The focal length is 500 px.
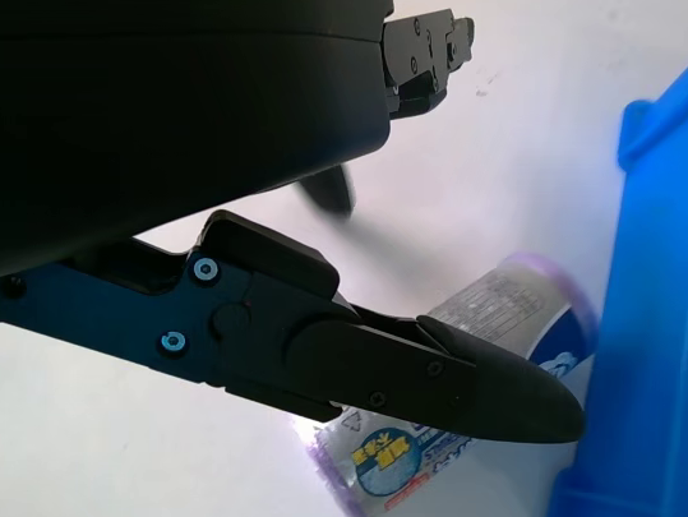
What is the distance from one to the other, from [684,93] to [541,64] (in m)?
0.086

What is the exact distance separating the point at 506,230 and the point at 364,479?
143mm

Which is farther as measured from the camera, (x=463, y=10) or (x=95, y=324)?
(x=463, y=10)

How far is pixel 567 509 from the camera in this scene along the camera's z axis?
20.1 centimetres

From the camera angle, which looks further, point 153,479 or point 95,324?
point 153,479

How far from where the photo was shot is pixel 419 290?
9.48 inches

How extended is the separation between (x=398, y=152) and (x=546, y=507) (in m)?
0.178

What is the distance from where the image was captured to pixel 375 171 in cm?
25.7

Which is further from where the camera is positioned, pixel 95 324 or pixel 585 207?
pixel 585 207

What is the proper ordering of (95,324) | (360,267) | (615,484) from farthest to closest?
(360,267) → (615,484) → (95,324)

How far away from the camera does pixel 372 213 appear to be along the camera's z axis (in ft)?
0.826

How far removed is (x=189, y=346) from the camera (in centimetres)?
8.0

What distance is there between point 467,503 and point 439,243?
0.118m

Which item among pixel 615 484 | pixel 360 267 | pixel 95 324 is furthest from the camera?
pixel 360 267

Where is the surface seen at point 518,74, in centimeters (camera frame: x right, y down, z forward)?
(9.4, -9.8, 26.5)

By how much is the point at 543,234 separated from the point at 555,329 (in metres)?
0.062

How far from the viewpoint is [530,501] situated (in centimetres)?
21.1

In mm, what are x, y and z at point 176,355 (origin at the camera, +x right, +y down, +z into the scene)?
(-26, 15, 79)

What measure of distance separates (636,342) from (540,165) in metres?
0.105

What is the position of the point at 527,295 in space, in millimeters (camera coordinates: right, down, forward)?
(77, 15, 207)

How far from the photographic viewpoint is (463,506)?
0.688 feet

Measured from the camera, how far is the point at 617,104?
0.264 meters

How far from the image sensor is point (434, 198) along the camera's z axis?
0.253 meters
